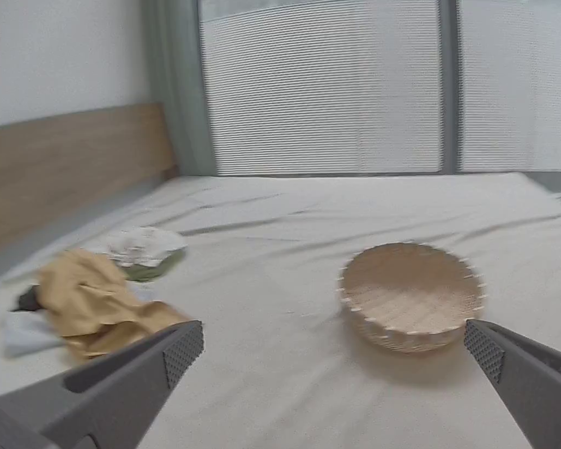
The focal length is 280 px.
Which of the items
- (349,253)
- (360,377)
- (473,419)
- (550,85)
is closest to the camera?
(473,419)

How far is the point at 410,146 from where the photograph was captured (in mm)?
1375

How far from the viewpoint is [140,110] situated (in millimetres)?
1429

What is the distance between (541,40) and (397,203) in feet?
3.770

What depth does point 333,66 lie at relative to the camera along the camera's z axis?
1329 millimetres

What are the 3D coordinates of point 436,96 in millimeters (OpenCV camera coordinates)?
(802, -659, 1224)

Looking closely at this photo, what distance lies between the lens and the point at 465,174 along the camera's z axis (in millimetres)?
1211

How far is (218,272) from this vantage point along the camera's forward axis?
760 mm

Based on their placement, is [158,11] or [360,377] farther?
[158,11]

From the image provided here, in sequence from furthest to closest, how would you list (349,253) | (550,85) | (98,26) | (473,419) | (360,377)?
(98,26) > (550,85) > (349,253) > (360,377) > (473,419)

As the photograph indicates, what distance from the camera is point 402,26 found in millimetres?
1132

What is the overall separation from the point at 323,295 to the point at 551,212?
88.9 centimetres

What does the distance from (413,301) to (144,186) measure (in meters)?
1.491

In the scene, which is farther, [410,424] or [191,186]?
[191,186]

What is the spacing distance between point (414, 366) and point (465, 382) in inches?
3.29

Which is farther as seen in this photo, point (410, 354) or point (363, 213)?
point (363, 213)

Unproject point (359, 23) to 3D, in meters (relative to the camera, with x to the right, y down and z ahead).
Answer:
(0.380, -1.032, 1.193)

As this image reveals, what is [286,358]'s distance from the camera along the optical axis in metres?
0.478

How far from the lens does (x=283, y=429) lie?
362 millimetres

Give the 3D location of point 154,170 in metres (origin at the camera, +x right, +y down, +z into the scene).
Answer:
(-0.724, -0.288, 1.555)

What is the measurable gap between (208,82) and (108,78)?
57.5 centimetres

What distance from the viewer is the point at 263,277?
0.711m

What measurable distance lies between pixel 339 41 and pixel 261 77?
18.87 inches
